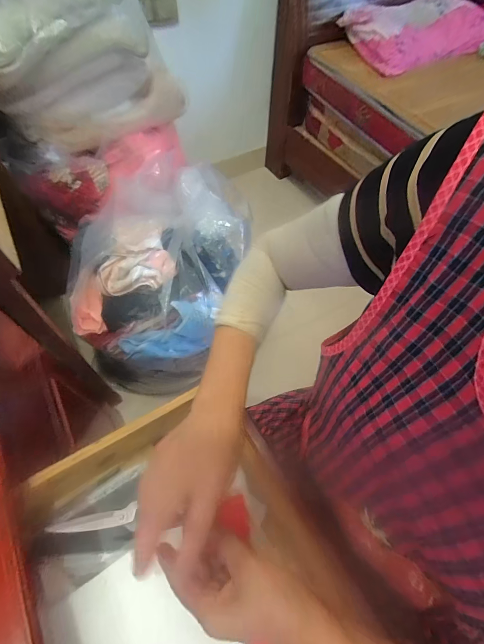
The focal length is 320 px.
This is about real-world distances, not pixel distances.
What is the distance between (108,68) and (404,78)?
94.0 cm

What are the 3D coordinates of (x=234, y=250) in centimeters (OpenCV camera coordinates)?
(-2.1, -18.9, 85.1)

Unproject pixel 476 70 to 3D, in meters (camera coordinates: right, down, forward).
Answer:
(0.783, -0.837, 1.091)

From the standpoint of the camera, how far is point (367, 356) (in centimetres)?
25.5

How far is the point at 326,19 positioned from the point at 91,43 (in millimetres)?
839

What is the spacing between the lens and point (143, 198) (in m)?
0.900

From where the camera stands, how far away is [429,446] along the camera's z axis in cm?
21.1

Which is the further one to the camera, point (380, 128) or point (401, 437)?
point (380, 128)

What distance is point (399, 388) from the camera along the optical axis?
228 millimetres

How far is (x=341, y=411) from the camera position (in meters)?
0.282

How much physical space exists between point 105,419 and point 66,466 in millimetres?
642

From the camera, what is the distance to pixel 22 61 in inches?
27.34

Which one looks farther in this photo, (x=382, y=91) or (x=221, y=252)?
(x=382, y=91)

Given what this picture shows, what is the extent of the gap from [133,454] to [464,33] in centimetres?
168.2

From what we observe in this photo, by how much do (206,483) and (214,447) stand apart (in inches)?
1.15

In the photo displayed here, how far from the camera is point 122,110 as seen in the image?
0.919m

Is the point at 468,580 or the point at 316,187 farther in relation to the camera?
the point at 316,187

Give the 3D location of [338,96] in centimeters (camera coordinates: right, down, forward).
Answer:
(33.1, -77.2, 111.6)

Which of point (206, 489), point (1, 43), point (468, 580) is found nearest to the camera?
point (468, 580)

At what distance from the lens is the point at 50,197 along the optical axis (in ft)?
3.081

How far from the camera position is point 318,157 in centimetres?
162.0

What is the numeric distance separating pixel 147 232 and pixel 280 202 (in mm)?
1110

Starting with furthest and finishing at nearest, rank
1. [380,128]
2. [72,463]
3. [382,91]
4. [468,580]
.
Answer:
[380,128] > [382,91] > [72,463] > [468,580]
